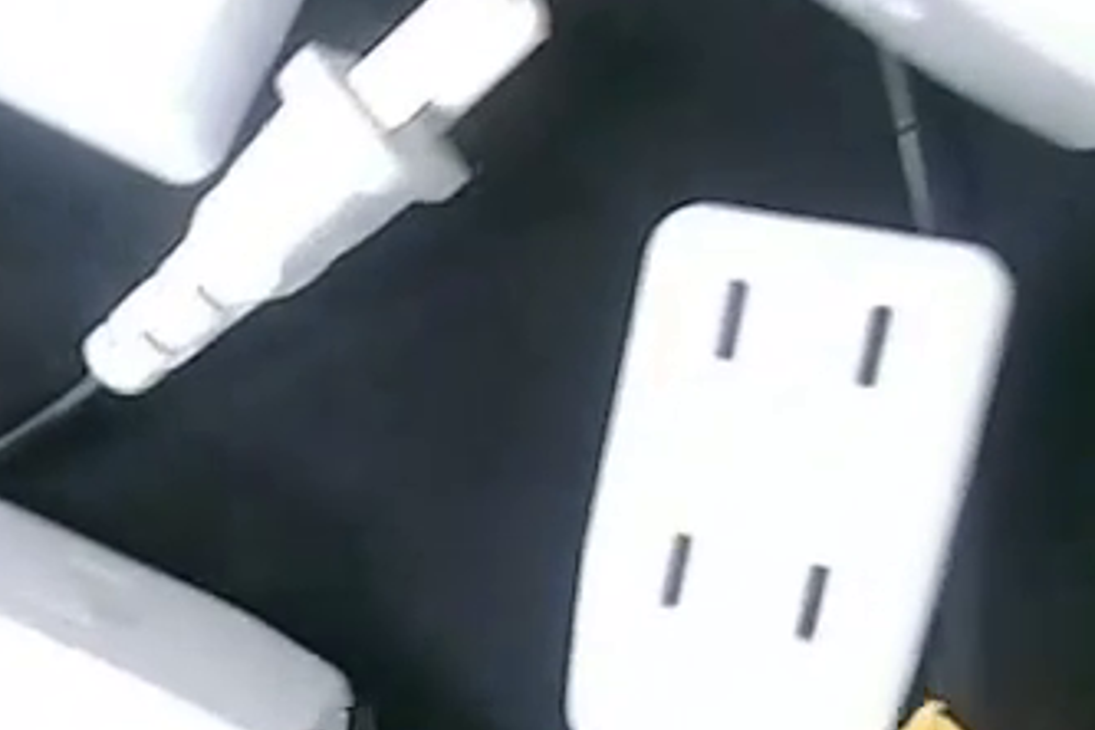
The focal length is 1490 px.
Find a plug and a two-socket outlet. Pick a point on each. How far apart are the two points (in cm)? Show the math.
Plug: pixel (317, 169), depth ≈ 13.2 cm
Two-socket outlet: pixel (790, 517), depth ≈ 12.6 cm
Difference across the image ≈ 5.1 cm
Depth difference = 13.2 − 12.6 = 0.6 cm
Straight-line distance = √(difference across the image² + depth difference²) = √(5.1² + 0.6²) = 5.1 cm
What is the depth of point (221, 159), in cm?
14.0
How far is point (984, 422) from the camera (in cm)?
14.4
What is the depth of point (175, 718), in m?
0.13
